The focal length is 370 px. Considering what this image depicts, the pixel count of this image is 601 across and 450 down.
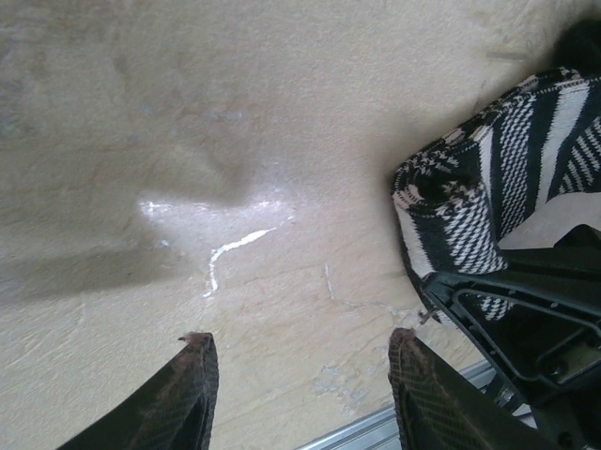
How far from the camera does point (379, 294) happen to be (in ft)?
0.564

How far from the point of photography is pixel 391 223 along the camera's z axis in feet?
0.495

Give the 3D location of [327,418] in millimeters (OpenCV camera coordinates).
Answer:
(17, 111, 206)

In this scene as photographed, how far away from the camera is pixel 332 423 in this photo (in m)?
0.213

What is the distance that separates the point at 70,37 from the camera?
73 millimetres

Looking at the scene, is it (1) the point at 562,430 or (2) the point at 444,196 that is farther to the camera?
(1) the point at 562,430

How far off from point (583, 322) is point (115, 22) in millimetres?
179

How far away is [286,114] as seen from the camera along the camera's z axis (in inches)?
4.11

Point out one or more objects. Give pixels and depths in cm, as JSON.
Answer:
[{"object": "sock", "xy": [470, 202], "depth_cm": 11.9}]

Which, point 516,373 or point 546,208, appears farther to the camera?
point 546,208

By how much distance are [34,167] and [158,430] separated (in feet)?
0.202

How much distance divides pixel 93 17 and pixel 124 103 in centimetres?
1.7

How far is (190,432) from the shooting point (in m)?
0.076

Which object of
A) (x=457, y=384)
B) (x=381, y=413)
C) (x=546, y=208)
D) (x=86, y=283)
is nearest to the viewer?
(x=457, y=384)

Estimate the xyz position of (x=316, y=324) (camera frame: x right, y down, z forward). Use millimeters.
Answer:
(9, 44, 159)

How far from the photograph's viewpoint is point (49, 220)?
8.7 cm

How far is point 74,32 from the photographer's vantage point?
7.3 centimetres

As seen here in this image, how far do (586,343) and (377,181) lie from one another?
4.23 inches
